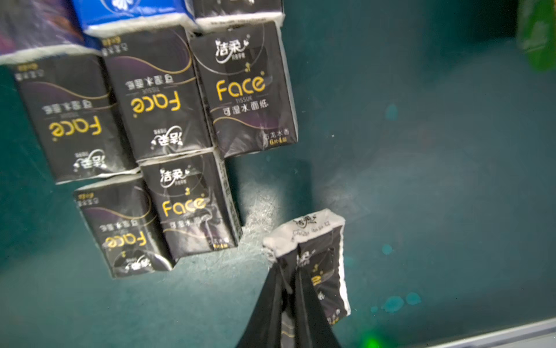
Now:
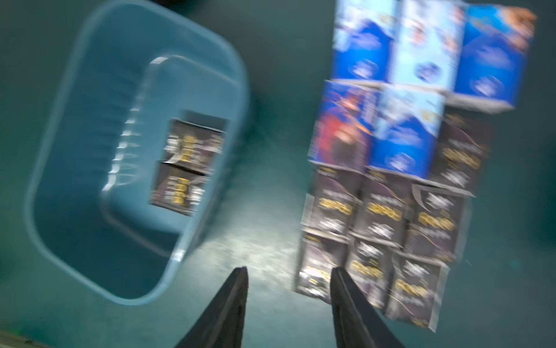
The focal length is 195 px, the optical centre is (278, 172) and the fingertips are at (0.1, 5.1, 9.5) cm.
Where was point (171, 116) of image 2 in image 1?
out of view
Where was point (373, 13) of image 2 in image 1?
out of view
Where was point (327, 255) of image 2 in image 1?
[119, 210]
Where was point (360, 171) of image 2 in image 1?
[83, 45]
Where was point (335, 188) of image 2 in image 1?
[58, 96]
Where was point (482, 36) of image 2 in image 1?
out of view
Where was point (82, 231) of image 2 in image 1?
out of view
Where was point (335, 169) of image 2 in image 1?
[37, 61]
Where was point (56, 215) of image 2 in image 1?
out of view
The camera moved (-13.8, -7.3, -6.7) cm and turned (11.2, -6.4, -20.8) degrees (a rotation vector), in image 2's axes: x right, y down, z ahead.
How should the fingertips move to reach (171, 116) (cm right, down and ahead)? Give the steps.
Same point in image 1: out of view, so can't triangulate
Depth by eye ~ 24.3 cm
Right of the camera ~ -13.5 cm
Down from the camera ~ -6.5 cm
Offset = (right, down, depth) - fingertips = (-13.5, -6.5, 24.3) - (0.1, 5.1, 9.5) = (-13.6, -11.6, 14.8) cm
If I closed now, would that point be between the fingertips? no
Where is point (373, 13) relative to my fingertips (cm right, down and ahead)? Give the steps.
Same point in image 1: out of view, so can't triangulate
Depth by eye ~ 18.3 cm
Right of the camera ~ 8.9 cm
Down from the camera ~ -13.9 cm
Offset = (right, down, depth) - fingertips = (8.9, -13.9, 18.3) - (0.1, 5.1, 9.5) = (8.8, -19.0, 8.8) cm
If I closed now, would that point be between the fingertips? no
